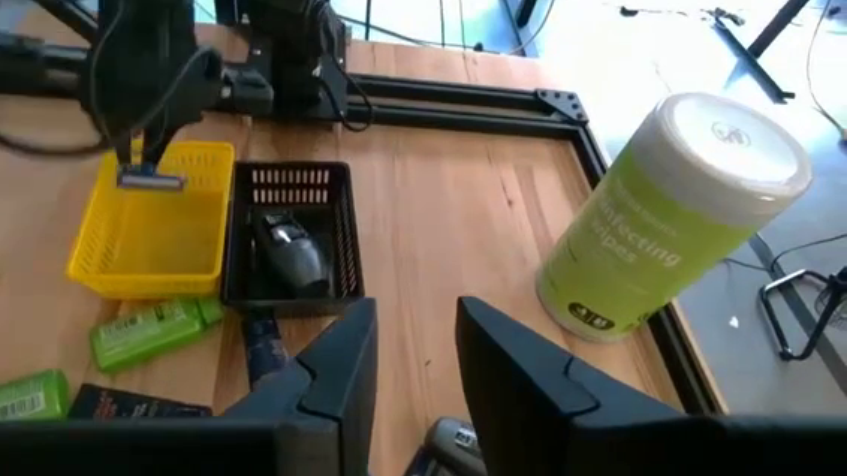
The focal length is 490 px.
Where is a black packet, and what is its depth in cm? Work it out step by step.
Location: (104, 403)
Edge pixels: (76, 400), (209, 407)
Span in the image = sqrt((209 - 76)**2 + (407 - 400)**2) = 133 px
Physical span ~ 9.8 cm
Distance from the camera = focal length * physical span / span in the image = 490 * 9.8 / 133 = 36.1 cm
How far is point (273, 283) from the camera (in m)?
0.42
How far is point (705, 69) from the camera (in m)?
2.48
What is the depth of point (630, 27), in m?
2.64
